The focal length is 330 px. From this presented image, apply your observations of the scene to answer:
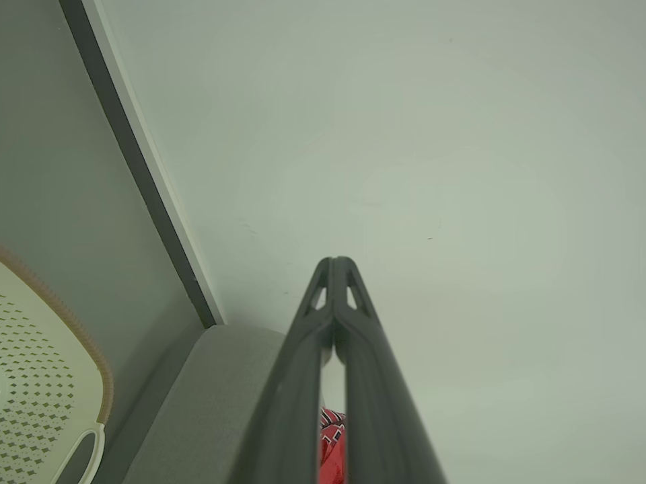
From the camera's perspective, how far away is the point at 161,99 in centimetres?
56.9

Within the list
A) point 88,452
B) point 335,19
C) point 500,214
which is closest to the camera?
point 88,452

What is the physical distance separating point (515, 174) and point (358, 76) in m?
0.334

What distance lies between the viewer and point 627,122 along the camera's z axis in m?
0.482

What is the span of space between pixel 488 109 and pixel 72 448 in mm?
783

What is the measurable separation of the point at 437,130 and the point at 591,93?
23.8 centimetres

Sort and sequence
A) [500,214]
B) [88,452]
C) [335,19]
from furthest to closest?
[500,214] > [335,19] > [88,452]

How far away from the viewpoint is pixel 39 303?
33.2 centimetres

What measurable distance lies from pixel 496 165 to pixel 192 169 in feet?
1.863

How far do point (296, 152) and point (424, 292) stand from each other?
0.410 meters

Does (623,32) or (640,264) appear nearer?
(623,32)

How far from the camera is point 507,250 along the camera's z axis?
2.049 ft

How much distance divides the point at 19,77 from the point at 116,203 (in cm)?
24.6

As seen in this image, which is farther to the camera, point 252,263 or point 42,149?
point 252,263

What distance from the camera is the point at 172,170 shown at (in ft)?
2.082

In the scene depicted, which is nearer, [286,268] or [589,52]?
[589,52]

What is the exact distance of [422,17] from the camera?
0.487m

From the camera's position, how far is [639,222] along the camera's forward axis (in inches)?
21.22

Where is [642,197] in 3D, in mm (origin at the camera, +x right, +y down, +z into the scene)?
(548, -77, 522)

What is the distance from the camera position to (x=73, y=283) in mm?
546

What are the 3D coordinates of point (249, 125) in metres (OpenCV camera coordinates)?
(-0.127, -0.206, 0.584)

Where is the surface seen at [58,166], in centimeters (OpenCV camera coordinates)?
(-43.3, -12.5, 53.4)

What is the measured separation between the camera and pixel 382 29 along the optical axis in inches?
19.67
